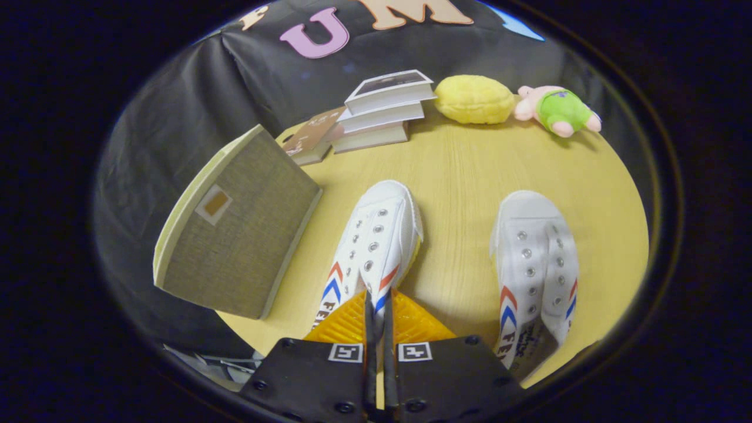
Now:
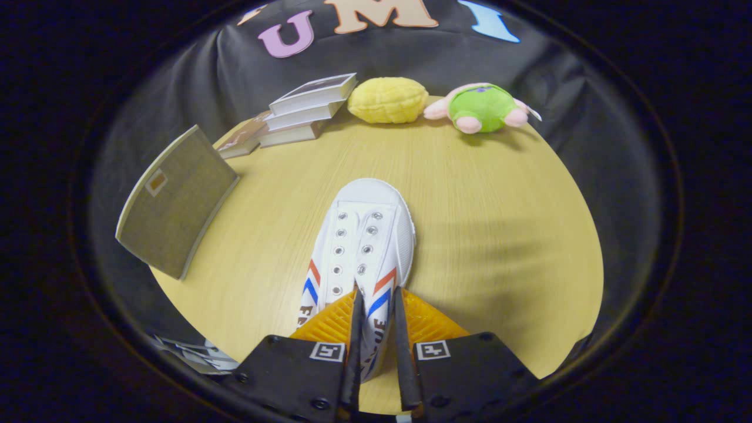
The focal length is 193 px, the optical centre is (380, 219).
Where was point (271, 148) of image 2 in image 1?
[352, 153]
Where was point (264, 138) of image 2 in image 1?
[340, 142]
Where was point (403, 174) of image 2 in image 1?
[533, 182]
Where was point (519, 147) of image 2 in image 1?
[595, 149]
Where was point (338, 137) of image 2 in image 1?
[434, 139]
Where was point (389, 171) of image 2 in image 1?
[518, 178]
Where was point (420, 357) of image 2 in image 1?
on the gripper
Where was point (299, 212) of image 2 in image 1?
[435, 231]
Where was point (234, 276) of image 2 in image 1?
hidden
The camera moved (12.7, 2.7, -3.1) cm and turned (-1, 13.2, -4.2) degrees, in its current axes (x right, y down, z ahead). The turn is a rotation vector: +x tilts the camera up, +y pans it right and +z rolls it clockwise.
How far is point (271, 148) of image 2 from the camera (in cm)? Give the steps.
In image 1: (352, 153)
Lens distortion: too large to triangulate
Depth: about 38.0 cm
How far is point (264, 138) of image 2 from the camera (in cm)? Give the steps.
In image 1: (340, 142)
Lens distortion: too large to triangulate
Depth: about 36.3 cm
